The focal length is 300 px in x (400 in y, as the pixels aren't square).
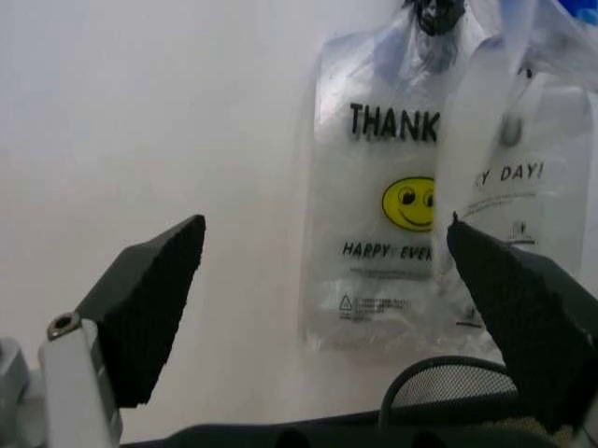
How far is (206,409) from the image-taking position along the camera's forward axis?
1.731ft

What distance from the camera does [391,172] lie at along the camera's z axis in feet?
1.431

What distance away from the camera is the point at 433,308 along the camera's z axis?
1.483 feet

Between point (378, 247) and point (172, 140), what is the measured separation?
317mm

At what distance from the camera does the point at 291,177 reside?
1.510ft

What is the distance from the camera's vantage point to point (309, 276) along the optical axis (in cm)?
43.7

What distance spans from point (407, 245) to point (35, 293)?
55.0cm

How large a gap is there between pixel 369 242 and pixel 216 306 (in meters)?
0.253

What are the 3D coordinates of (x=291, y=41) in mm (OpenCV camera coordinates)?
(-9, -188, 418)

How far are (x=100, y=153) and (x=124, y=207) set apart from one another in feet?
0.205

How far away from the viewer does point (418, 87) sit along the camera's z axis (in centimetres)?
41.8

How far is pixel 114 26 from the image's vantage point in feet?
1.253

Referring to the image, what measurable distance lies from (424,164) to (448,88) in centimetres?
8.2

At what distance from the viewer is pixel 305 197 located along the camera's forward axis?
1.539ft

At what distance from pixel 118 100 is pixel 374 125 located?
1.135ft

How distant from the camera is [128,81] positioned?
39.8cm

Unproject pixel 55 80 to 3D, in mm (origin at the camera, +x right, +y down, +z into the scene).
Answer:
(-311, -137, 385)

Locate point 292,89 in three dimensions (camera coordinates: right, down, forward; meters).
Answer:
(-0.008, -0.144, 0.432)
